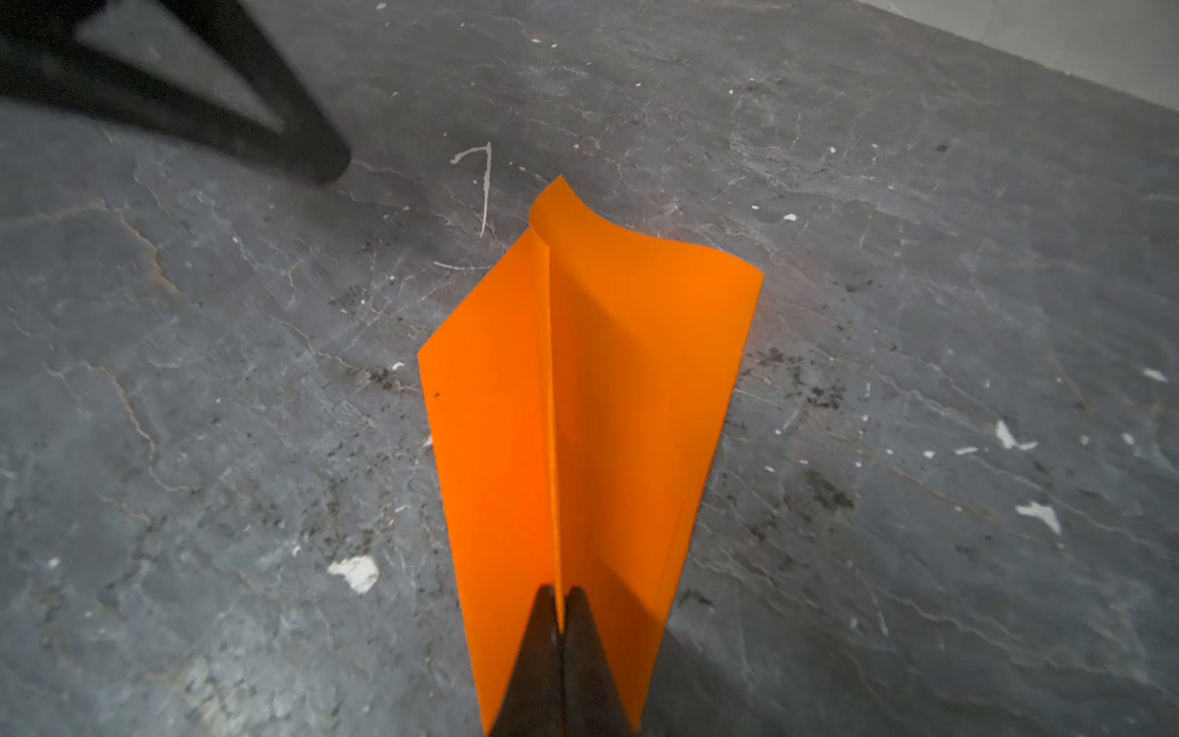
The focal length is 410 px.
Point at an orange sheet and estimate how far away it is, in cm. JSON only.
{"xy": [640, 359], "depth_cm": 14.3}
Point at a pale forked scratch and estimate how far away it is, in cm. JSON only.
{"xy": [456, 157], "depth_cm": 21.0}
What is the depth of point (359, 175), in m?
0.200
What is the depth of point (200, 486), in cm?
11.9
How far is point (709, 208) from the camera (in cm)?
19.5
